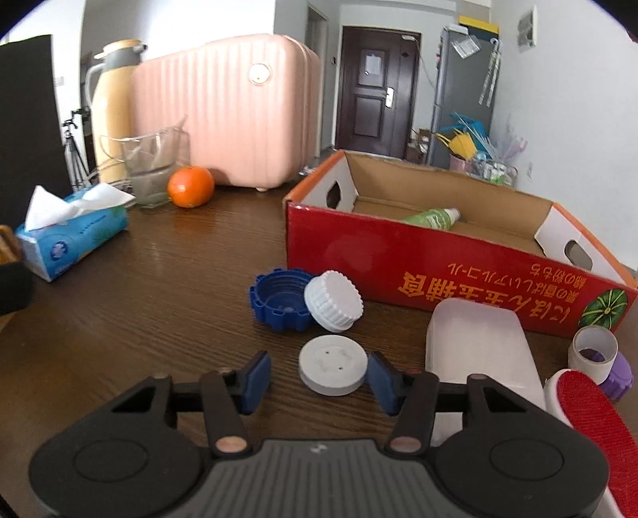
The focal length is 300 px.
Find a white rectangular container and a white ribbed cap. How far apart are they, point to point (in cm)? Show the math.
White rectangular container: pixel (475, 339), depth ≈ 14.5 cm
White ribbed cap: pixel (333, 307), depth ≈ 18.1 cm
Difference in the image plane ≈ 7.8 cm
Depth difference = 18.1 - 14.5 = 3.6 cm
Distance = √(difference in the image plane² + depth difference²) = √(7.8² + 3.6²) = 8.6 cm
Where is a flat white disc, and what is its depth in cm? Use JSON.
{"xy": [333, 371], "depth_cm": 16.4}
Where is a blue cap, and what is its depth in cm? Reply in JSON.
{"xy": [275, 305], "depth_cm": 20.2}
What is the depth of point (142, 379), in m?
0.155
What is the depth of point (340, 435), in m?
0.141
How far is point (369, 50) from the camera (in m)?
3.296
